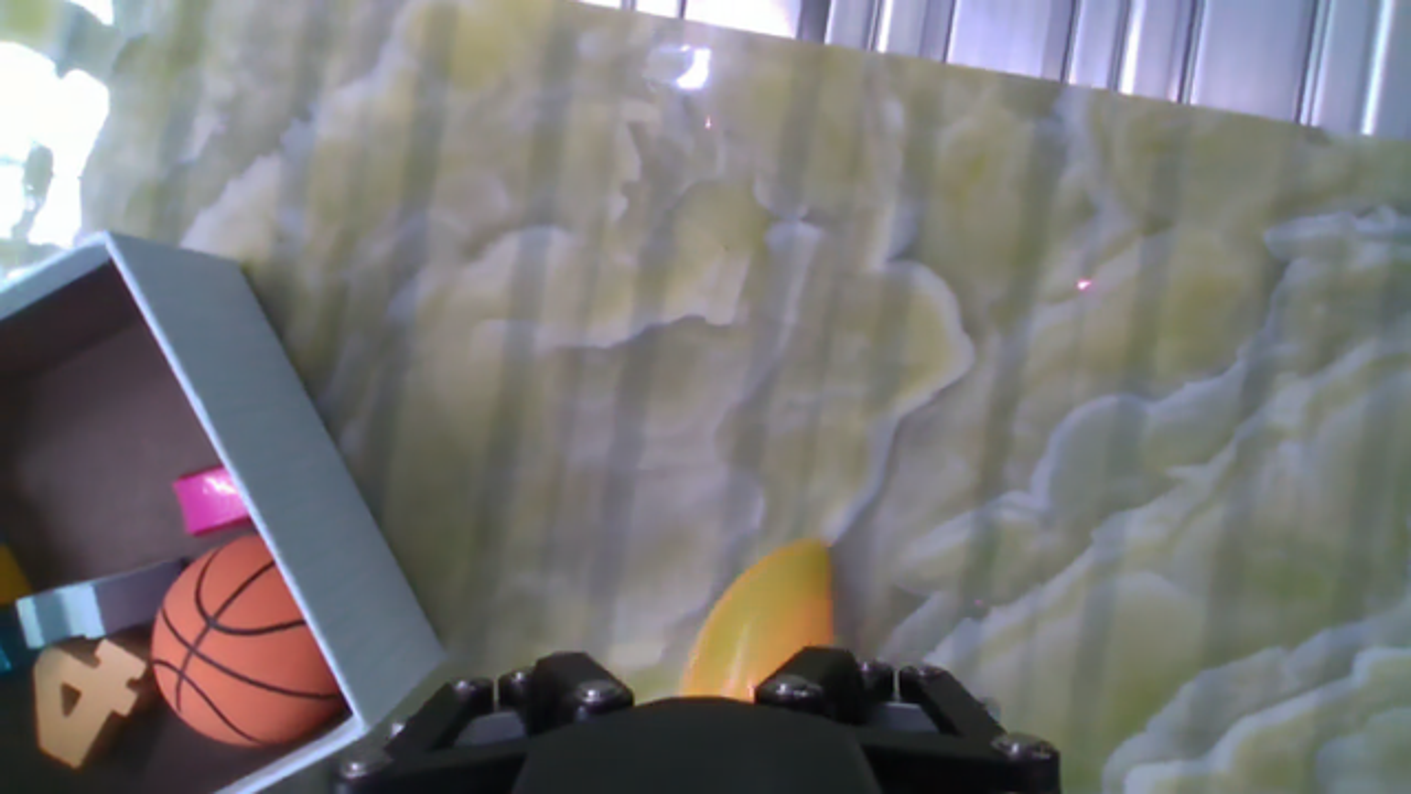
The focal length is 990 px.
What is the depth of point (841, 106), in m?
0.320
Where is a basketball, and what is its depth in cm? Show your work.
Pixel: (248, 684)
Edges: (189, 568), (276, 743)
Size in pixels = √((276 - 189)² + (743 - 568)²) = 195 px
True size ≈ 5.4 cm
Depth = focal length × true size / size in pixels = 990 × 5.4 / 195 = 27.4 cm
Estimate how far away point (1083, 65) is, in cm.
32.1
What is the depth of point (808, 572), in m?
0.289
